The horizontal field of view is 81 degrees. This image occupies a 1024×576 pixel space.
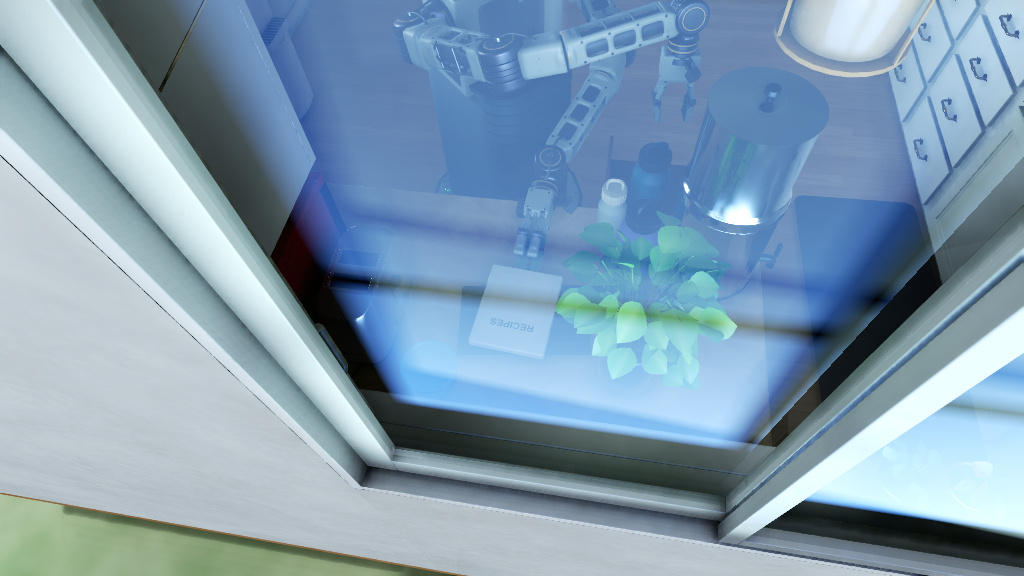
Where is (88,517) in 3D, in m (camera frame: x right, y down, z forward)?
(-1.640, 0.888, 2.323)

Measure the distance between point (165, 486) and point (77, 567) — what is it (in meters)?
1.332

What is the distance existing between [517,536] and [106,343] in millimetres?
811

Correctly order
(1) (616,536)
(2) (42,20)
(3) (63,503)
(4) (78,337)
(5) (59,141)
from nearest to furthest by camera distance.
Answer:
1. (2) (42,20)
2. (5) (59,141)
3. (4) (78,337)
4. (1) (616,536)
5. (3) (63,503)

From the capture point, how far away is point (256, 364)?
646mm

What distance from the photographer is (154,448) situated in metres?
1.027

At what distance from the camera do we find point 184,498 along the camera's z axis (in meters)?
1.472

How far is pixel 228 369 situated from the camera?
2.054ft

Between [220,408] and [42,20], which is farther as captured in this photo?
[220,408]

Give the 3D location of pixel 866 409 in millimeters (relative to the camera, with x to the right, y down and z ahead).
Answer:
(298, 102, 504)

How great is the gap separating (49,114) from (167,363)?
0.337 m

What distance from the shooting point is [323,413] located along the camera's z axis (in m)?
0.818

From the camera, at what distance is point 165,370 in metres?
0.663

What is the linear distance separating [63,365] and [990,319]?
0.893 m

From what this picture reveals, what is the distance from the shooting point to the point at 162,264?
0.488m

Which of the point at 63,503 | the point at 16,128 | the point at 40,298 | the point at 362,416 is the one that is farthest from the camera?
the point at 63,503

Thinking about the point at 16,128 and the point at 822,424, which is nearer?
the point at 16,128

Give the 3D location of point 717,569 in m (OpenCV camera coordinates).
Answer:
(0.380, 0.520, 1.109)

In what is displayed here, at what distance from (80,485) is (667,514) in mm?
1532

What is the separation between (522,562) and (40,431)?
1.024 meters

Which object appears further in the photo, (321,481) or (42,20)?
(321,481)

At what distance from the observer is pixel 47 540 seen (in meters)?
2.284

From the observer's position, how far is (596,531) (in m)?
1.003
